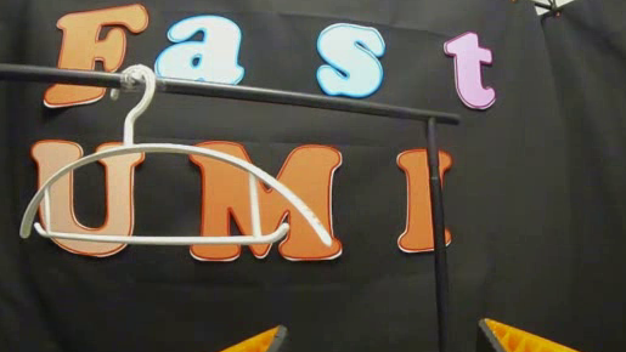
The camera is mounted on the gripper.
Q: Give the depth of the upright post at [441, 308] relative to the camera. In cm, please. Answer in a sentence.
A: I'd estimate 54.0 centimeters.
Q: How far back from the lens is the point at [432, 7], in cm? Answer in a sentence.
A: It's about 118.6 centimeters away.
Q: Estimate depth: the point at [237, 67]. In cm, please. Tell me briefly.
A: 102.8 centimeters.
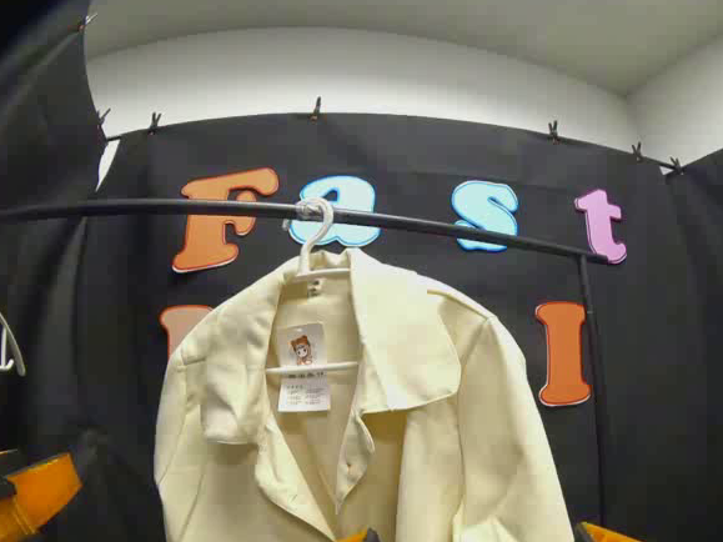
Q: Give the depth of the point at [408, 76] relative to the camera. In cm, please. Answer in a sentence.
A: I'd estimate 193.4 centimeters.
Q: How far back from the lens is the rail at [267, 211], in cm? Answer in a sentence.
A: It's about 43.7 centimeters away.
Q: Estimate depth: the point at [542, 438]. In cm, please. Tell me briefly.
A: 25.2 centimeters.
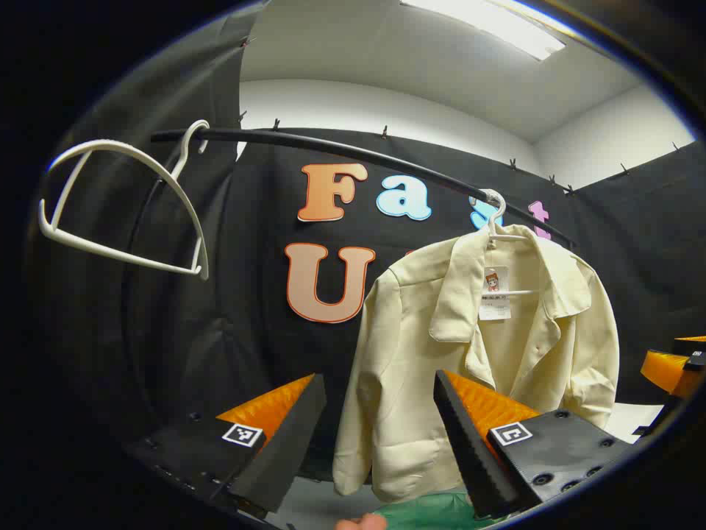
Q: Give the depth of the black rail at [351, 153] relative to the camera. In cm, please. Answer in a sentence.
A: I'd estimate 26.6 centimeters.
Q: How far back from the lens is the point at [227, 296], in cm? Answer in a sentence.
A: It's about 77.4 centimeters away.
Q: Estimate depth: the point at [264, 285]. In cm, please. Tell me briefly.
A: 82.2 centimeters.
